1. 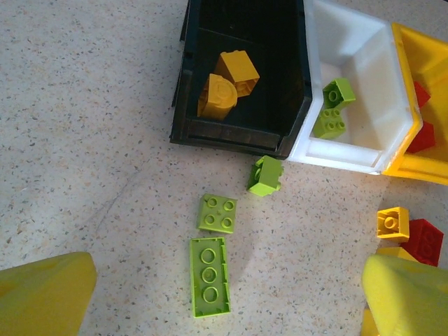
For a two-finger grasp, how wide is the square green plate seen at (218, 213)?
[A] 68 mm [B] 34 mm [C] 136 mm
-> B
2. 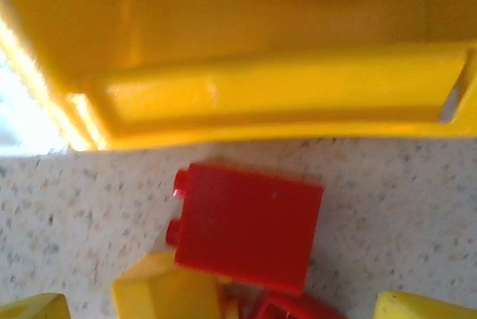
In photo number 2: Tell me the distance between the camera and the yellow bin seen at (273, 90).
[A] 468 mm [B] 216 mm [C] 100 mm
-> C
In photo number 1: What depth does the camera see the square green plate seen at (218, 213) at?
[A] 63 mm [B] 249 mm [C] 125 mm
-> B
